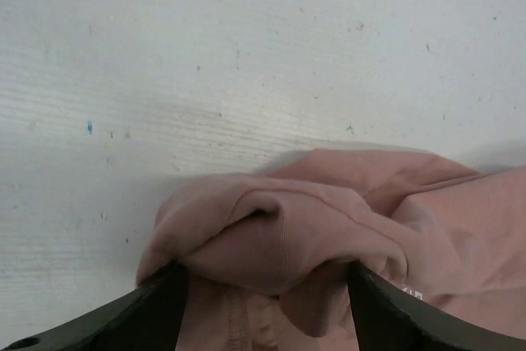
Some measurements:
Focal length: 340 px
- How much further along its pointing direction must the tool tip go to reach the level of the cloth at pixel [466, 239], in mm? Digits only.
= 61
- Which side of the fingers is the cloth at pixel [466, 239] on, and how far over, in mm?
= 132 to the right
